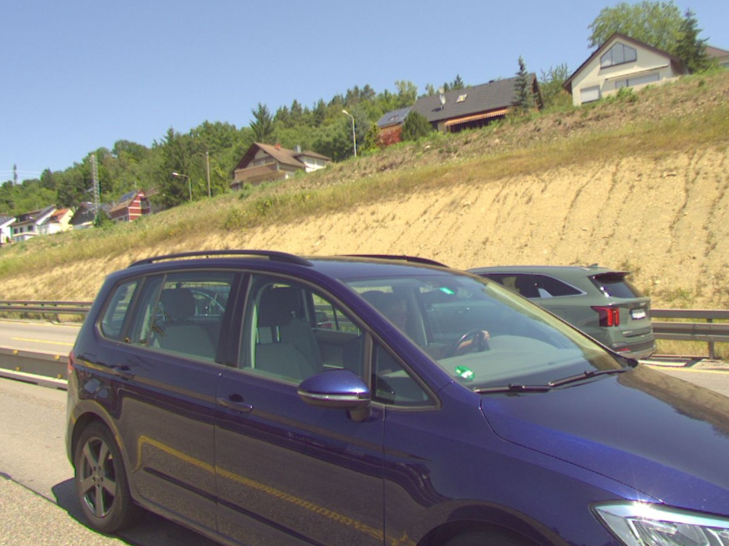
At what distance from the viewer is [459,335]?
13.1 feet

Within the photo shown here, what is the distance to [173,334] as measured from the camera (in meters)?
4.22

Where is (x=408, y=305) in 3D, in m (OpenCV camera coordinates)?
(0.29, 0.20, 4.14)

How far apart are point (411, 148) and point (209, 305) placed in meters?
44.9

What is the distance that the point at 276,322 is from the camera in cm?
456

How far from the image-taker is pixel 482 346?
390 centimetres

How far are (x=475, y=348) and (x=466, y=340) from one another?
82 millimetres

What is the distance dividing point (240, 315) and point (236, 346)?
2278mm

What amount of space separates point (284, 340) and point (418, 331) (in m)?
0.95

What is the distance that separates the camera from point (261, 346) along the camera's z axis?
210 inches

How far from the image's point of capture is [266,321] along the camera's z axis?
4.49 m

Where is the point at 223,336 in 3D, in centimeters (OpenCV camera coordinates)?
(-117, 52, 539)

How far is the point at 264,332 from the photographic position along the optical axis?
4.60 m

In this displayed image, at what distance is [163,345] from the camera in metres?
5.02

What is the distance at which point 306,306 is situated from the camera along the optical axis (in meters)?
4.74

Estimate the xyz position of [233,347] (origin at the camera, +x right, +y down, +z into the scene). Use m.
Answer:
(-1.09, 0.60, 5.42)

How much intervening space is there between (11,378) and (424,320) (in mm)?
8849
